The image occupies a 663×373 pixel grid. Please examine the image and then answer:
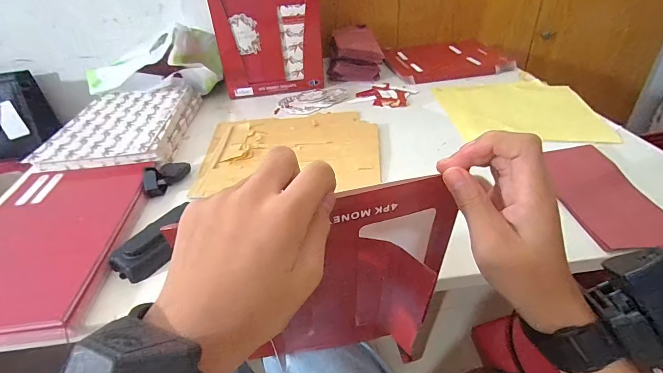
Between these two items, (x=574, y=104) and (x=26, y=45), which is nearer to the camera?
(x=574, y=104)

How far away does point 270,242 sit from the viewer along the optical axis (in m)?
0.159

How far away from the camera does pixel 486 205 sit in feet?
0.694

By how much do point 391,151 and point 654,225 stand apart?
1.038 feet

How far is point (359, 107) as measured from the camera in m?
0.665

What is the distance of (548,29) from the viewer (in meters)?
1.003

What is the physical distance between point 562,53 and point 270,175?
119.2cm

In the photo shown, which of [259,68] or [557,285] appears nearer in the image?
[557,285]

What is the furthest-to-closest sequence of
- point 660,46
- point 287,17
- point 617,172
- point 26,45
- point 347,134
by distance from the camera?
point 660,46
point 26,45
point 287,17
point 347,134
point 617,172

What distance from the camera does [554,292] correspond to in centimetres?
20.2

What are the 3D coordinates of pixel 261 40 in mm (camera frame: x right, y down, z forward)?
(-136, -284, 673)

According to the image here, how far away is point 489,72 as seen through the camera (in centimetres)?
76.4

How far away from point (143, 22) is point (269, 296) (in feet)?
3.023

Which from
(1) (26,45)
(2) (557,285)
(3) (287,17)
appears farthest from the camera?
(1) (26,45)

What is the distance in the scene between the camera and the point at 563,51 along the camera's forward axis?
104.1 cm

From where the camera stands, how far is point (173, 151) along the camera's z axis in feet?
1.857

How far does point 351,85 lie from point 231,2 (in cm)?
27.7

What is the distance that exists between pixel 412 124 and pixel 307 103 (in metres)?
0.213

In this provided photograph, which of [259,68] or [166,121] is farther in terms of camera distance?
[259,68]

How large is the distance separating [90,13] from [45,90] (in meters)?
0.237

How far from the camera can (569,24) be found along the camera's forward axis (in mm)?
991

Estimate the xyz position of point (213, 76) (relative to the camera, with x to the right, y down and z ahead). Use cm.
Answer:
(-23.4, -21.9, 68.6)

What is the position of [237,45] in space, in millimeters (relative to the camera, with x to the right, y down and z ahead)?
(-181, -270, 665)
